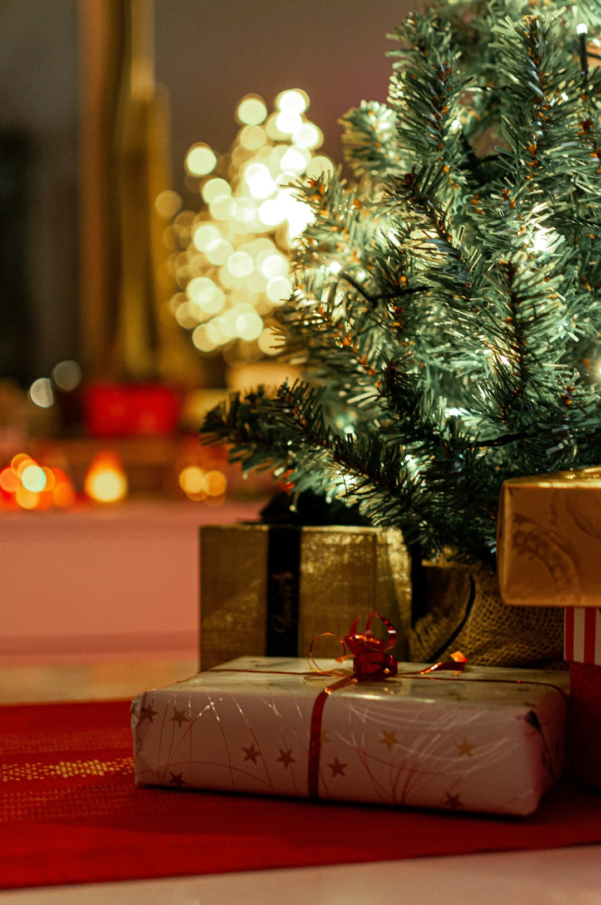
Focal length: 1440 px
Report the depth value at the black ribbon on gift near column 282, row 590. [cm]
109.6
Does the black ribbon on gift near column 282, row 590 measure wider than 1.2 centimetres across?
Yes
Compare the large gold wrapped present near column 296, row 588 with the black ribbon on gift near column 282, row 590 and say which is bigger.
large gold wrapped present
Which of the large gold wrapped present near column 296, row 588 and the red curling ribbon bow is at the greater distance from the camera?
large gold wrapped present
